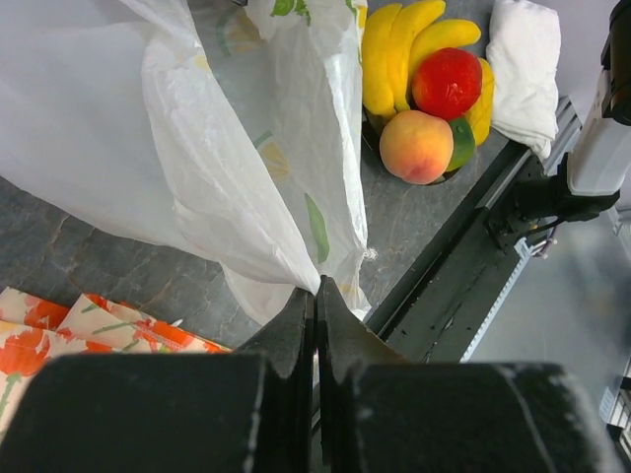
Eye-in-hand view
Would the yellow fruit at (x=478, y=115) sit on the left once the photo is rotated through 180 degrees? Yes
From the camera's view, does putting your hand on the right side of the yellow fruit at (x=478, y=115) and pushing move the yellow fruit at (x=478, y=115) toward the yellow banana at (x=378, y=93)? Yes
